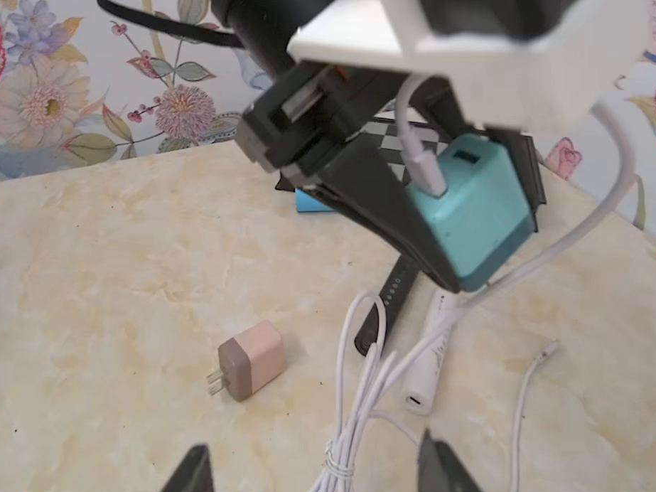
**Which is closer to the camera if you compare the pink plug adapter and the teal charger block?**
teal charger block

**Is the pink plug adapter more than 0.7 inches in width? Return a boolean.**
True

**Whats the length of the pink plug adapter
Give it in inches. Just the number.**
2.8

